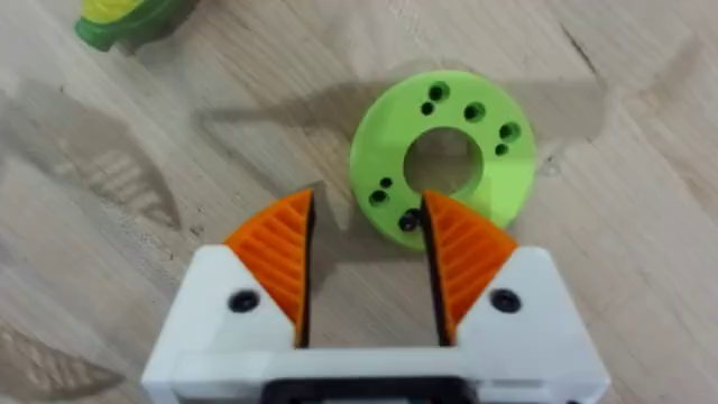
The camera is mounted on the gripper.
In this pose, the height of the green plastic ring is 2.0 centimetres.
